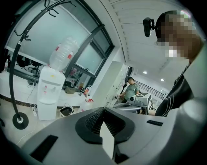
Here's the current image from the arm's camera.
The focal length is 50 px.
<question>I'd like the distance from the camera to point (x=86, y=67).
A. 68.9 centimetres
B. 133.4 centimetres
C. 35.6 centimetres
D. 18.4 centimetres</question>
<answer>B</answer>
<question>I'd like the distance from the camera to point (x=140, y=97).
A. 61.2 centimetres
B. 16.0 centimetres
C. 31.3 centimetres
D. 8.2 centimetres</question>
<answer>B</answer>
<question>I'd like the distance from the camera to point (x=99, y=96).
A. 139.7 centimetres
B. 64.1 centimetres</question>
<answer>A</answer>
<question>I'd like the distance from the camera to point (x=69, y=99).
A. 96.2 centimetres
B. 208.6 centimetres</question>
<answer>A</answer>
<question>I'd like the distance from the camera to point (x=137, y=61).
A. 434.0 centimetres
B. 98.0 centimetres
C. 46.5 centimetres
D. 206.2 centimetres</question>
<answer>D</answer>
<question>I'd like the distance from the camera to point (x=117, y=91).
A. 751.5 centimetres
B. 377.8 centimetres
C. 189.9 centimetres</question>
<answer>C</answer>
